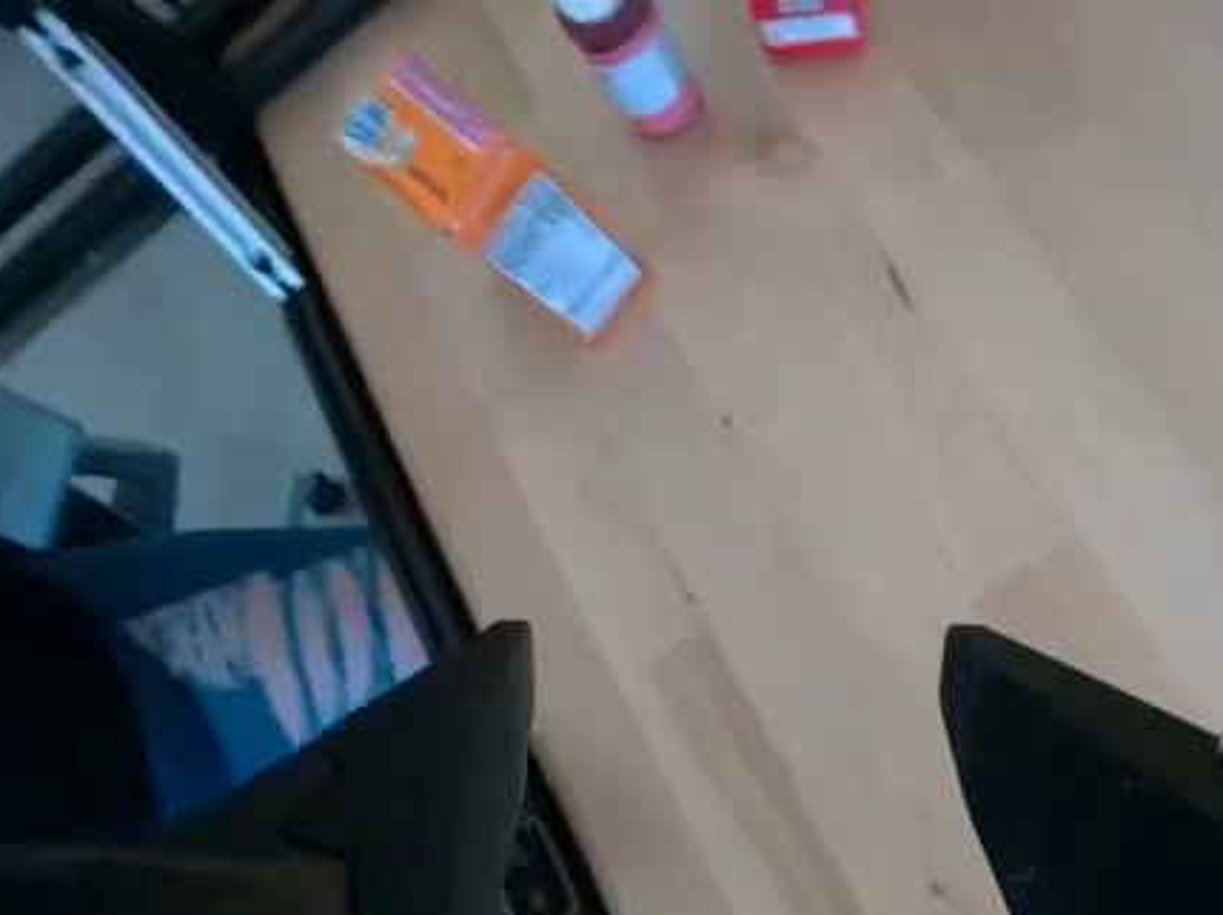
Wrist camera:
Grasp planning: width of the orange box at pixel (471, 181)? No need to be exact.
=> about 4 cm
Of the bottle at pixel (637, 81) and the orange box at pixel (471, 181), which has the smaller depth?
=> the orange box
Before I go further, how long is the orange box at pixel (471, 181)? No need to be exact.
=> about 13 cm
